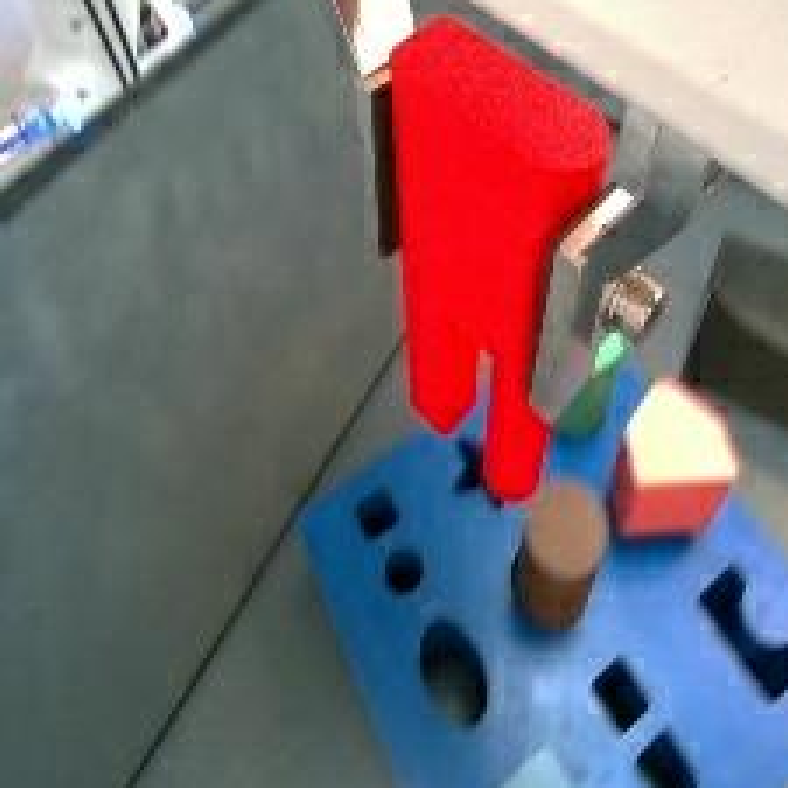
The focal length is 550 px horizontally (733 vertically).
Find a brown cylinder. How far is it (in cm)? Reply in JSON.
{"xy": [565, 534], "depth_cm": 26.4}
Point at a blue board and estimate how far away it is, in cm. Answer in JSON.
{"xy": [698, 681], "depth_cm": 27.9}
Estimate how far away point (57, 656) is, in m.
0.289
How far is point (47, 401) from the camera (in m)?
0.295
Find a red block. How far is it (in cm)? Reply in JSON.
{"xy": [492, 155], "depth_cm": 11.3}
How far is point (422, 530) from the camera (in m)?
0.324
